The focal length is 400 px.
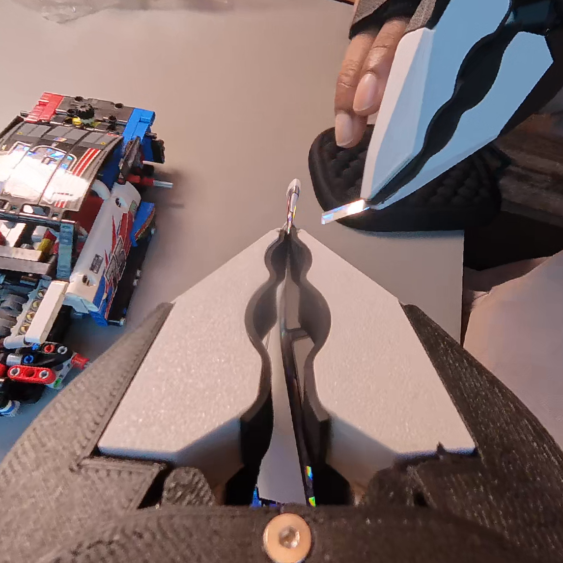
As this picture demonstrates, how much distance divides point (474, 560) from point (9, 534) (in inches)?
2.40

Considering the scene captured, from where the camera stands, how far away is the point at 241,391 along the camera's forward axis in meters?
0.07

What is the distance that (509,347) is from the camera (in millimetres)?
270

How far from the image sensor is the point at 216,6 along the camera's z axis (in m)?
0.51

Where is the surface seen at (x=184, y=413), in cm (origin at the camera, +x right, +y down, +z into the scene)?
(-1.7, 2.3, 7.1)

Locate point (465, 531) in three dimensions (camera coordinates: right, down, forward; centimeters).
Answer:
(2.4, 3.2, 5.2)

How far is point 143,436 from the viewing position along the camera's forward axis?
0.07 m

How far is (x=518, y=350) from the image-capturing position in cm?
26.4

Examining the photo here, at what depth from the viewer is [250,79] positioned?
0.44m

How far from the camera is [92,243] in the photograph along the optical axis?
258mm

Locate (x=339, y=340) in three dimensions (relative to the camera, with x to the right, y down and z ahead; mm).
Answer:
(13, 13, 86)

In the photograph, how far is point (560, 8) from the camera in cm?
15.6

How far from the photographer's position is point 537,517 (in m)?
0.06
